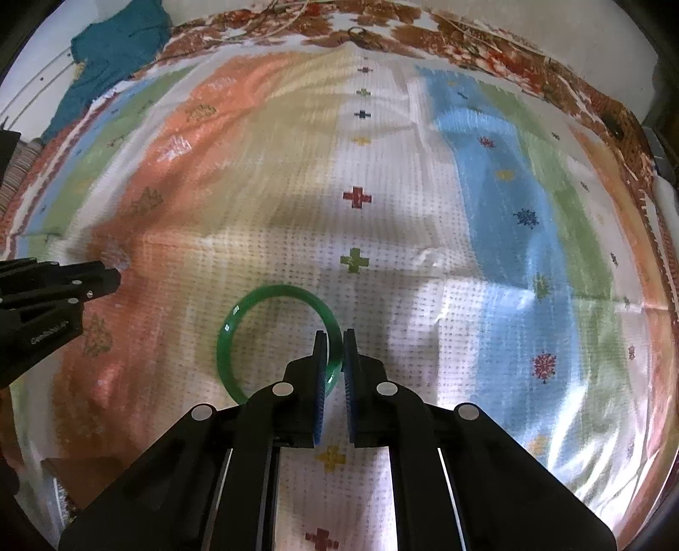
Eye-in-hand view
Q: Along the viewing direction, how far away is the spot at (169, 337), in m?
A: 0.138 meters.
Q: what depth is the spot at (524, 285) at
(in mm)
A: 148 millimeters.
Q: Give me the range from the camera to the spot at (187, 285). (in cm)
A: 15.1 centimeters.
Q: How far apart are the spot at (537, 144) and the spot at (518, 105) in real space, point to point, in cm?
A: 12.4 centimeters.
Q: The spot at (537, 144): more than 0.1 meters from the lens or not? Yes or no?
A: Yes.
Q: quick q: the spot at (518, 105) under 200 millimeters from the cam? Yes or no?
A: No.
